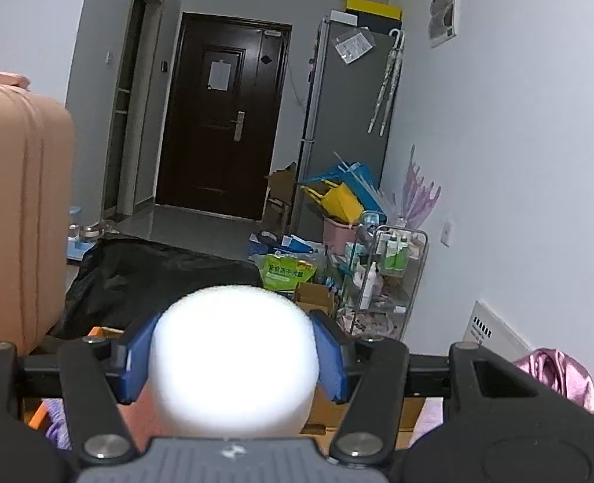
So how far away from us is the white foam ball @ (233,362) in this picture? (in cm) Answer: About 11.4 centimeters.
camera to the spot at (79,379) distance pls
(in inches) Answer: About 3.1 inches.
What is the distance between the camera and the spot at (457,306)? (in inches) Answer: About 59.2 inches.
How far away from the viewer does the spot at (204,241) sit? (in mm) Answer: About 3672 millimeters.
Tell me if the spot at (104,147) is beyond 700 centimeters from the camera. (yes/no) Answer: No.
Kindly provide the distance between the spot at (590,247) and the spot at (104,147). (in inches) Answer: About 124.6 inches.
